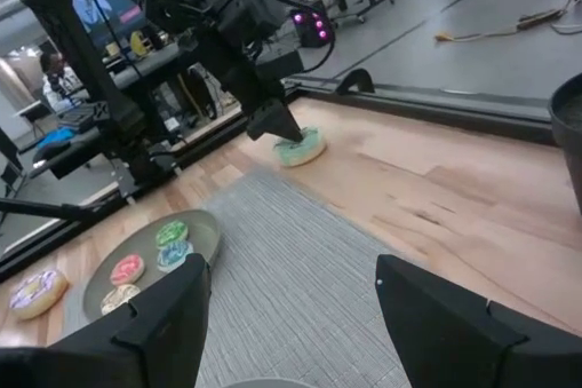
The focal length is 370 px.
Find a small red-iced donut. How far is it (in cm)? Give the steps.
Pixel: (128, 269)
Edges: (114, 284), (140, 257)
Size in pixels = sqrt((140 - 114)^2 + (284 - 257)^2) = 37 px
True size ≈ 4.8 cm
Depth = focal length * true size / size in pixels = 370 * 4.8 / 37 = 48.0 cm
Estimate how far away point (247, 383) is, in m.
0.264
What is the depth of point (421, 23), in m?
3.480
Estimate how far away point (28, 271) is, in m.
0.675
